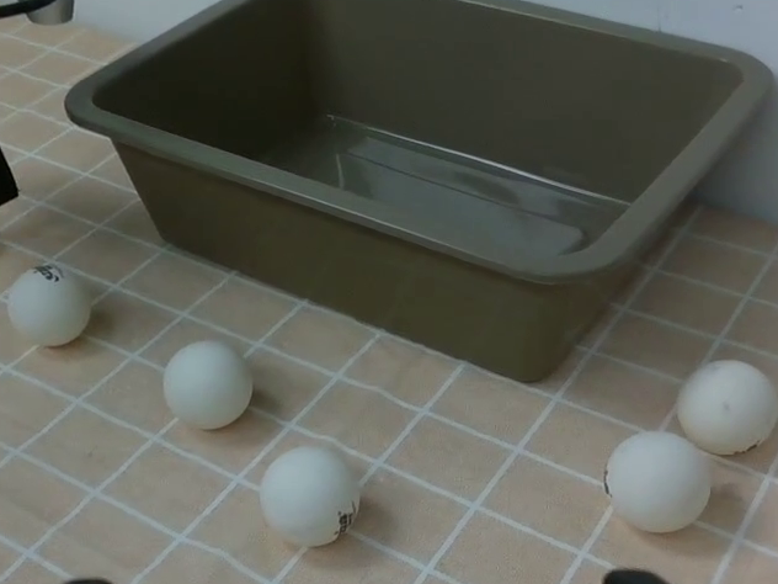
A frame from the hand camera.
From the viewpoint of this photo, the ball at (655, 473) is 42.7 centimeters away.
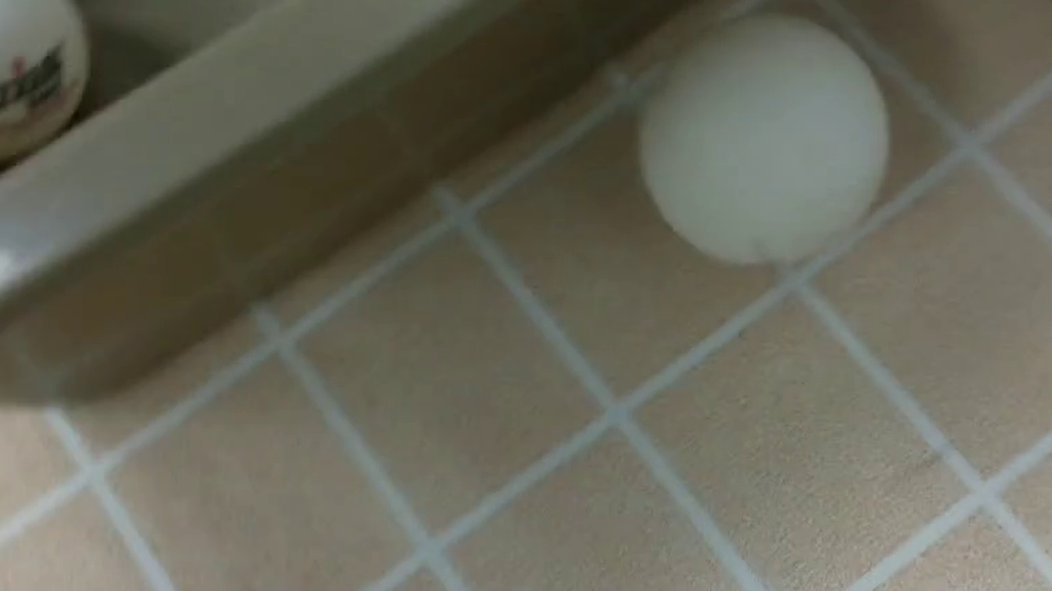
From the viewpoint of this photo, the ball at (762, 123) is 19.0 centimeters away.
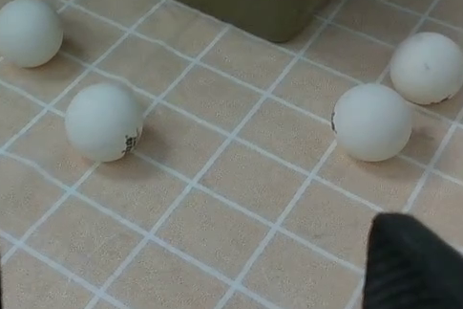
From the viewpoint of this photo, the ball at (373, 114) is 42.9 centimeters away.
